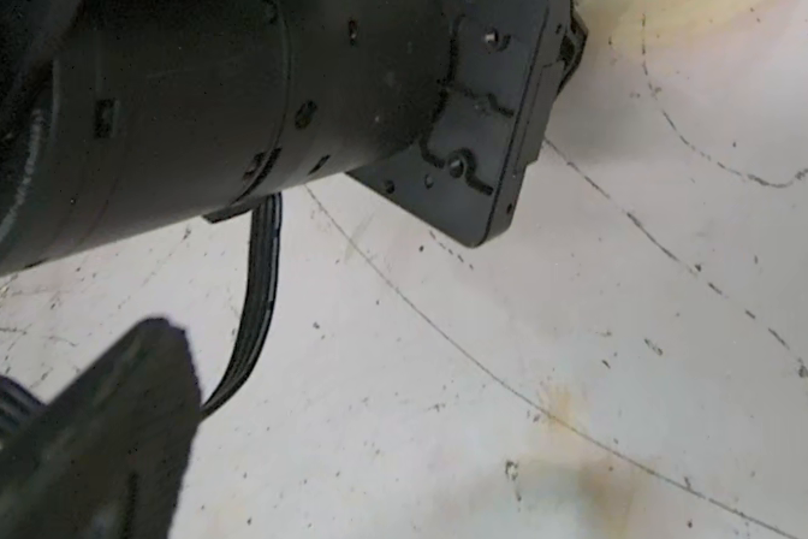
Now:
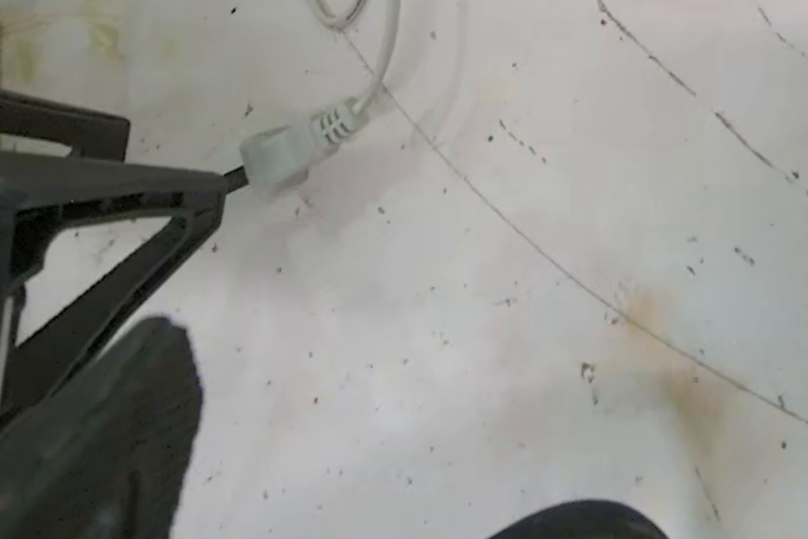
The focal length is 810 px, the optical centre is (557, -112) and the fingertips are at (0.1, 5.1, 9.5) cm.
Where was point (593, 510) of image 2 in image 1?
out of view
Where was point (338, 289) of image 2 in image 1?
[274, 407]
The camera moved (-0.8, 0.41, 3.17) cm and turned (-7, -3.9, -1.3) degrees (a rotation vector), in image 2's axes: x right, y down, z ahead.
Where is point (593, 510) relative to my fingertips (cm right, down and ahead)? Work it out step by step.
In image 1: out of view, so can't triangulate
Depth ≈ 16.6 cm
Right of the camera ≈ 0.7 cm
Down from the camera ≈ 11.9 cm
From the fingertips = (right, down, depth) - fingertips = (0.7, 11.9, 16.6) - (0.1, 5.1, 9.5) = (0.6, 6.8, 7.1) cm
Between the fingers? no
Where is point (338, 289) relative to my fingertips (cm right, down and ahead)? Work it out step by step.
In image 1: (274, 407)
Lens distortion: small, but non-square pixels can throw off triangulation
Depth ≈ 25.2 cm
Right of the camera ≈ -6.8 cm
Down from the camera ≈ 11.6 cm
From the fingertips = (right, down, depth) - fingertips = (-6.8, 11.6, 25.2) - (0.1, 5.1, 9.5) = (-6.9, 6.5, 15.7) cm
Between the fingers? no
